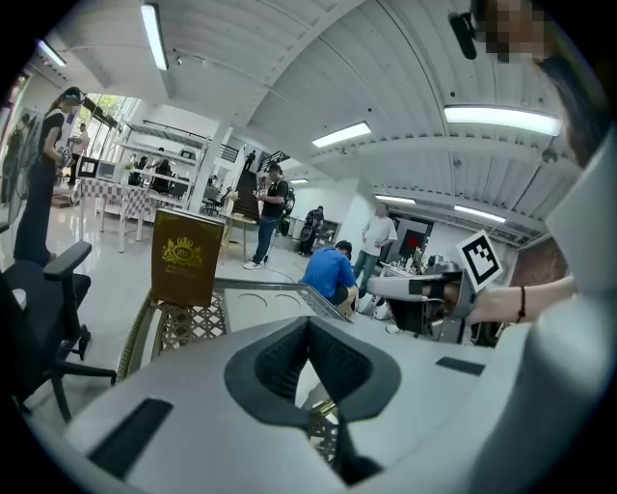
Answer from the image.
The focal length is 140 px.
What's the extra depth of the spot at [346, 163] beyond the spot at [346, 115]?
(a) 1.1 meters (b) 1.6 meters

b

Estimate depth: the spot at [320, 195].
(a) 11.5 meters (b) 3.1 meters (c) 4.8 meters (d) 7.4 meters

c

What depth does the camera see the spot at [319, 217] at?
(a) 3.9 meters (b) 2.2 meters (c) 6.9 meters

a

